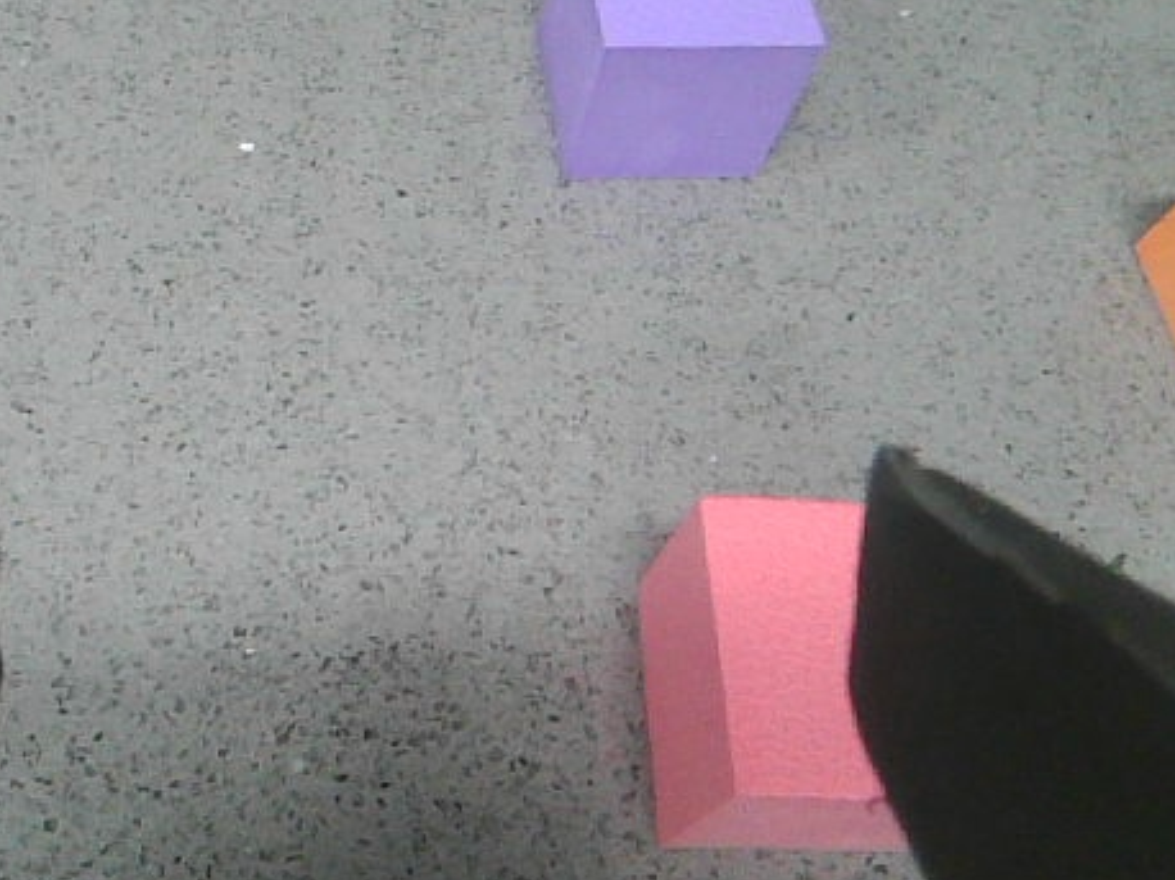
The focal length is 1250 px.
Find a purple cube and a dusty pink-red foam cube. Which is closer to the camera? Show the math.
Purple cube: at (681, 26), depth ≈ 33.7 cm
Dusty pink-red foam cube: at (747, 591), depth ≈ 25.5 cm
Comparison: 25.5 < 33.7
Closer to the camera: dusty pink-red foam cube
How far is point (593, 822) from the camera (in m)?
0.284
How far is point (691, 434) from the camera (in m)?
0.338
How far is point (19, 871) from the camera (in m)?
0.270
